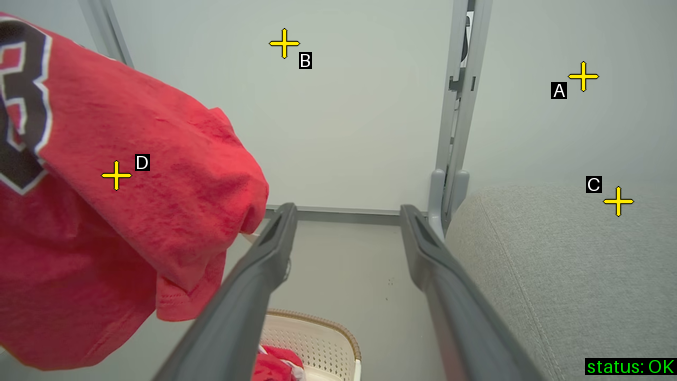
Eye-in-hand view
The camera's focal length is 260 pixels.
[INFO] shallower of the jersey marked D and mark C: the jersey marked D
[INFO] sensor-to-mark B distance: 70cm
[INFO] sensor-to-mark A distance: 60cm
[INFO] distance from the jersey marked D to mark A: 90cm
